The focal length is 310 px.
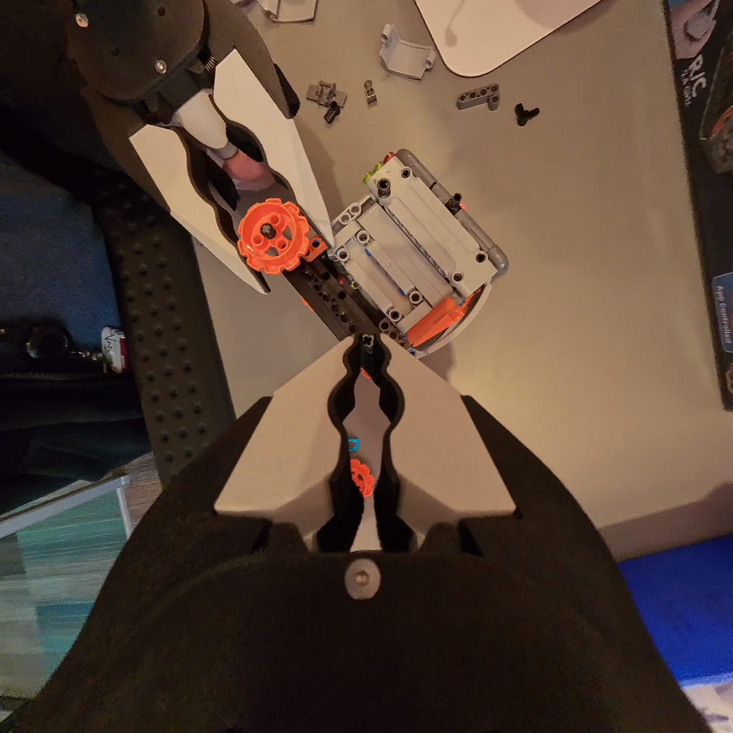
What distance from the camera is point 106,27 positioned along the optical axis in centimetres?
15.3

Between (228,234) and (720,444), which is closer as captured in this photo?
(228,234)

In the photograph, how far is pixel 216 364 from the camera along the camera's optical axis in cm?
31.8

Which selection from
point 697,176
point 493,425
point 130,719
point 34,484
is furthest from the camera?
point 34,484

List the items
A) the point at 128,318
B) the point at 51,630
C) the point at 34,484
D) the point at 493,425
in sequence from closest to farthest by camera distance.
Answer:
the point at 493,425 < the point at 34,484 < the point at 128,318 < the point at 51,630

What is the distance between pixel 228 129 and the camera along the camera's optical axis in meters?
0.183

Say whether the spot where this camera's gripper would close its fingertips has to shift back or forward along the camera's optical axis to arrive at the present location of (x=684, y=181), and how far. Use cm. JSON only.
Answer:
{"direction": "forward", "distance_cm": 7.2}

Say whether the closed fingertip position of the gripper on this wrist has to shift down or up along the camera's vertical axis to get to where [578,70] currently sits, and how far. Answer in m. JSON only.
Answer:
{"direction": "up", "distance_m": 0.213}

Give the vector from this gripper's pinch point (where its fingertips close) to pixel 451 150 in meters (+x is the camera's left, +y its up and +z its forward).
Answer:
(-0.071, 0.169, 0.109)

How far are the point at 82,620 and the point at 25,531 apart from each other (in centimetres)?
64.4

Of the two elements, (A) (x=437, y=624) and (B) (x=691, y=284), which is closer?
(A) (x=437, y=624)

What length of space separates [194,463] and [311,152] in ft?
1.028

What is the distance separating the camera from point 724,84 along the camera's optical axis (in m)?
0.189

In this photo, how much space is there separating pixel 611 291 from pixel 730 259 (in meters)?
0.062

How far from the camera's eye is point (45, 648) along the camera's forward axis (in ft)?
6.152

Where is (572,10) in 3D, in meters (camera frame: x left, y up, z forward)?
(-0.156, 0.269, 0.233)

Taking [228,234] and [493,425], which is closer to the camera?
[493,425]

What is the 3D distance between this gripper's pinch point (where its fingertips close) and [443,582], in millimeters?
115

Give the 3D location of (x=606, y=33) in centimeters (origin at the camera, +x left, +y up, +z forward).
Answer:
(-18.0, 25.1, 23.1)

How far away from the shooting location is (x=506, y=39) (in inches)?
9.63

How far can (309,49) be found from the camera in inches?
11.22

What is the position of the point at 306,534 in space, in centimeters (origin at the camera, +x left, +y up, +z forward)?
(1.4, -3.9, 7.2)

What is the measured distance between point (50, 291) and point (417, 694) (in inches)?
14.46

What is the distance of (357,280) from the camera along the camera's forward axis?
185 mm

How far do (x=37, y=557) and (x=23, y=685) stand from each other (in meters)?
0.880

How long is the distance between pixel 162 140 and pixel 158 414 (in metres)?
0.258

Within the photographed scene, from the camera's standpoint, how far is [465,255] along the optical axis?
0.172m
